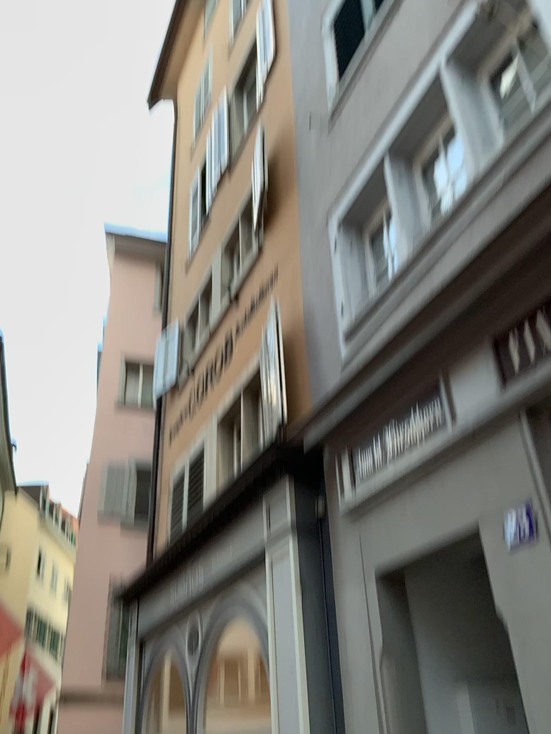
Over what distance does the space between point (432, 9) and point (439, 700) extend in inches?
170

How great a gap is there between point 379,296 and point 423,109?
1.32 meters

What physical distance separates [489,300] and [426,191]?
166cm

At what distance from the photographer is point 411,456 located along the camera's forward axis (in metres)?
3.89

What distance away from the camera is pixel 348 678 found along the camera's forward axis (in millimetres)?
4334

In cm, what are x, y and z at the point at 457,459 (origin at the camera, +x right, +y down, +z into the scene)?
(97, 49, 355)

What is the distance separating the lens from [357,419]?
4.44m

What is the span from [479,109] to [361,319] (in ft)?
5.12

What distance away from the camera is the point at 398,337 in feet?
11.9

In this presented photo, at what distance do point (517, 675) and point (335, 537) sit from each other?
1954 mm

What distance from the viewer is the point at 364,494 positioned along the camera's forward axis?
4.36 m

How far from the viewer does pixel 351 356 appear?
4.67 meters

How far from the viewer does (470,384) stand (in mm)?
3464

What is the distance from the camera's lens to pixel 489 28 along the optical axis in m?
3.99

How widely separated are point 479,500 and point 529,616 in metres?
0.60

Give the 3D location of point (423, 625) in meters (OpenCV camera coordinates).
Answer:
(0.93, 1.61, 4.20)

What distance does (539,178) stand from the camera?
3.11m

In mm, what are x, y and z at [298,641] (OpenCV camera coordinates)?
(161, 1908, 4674)
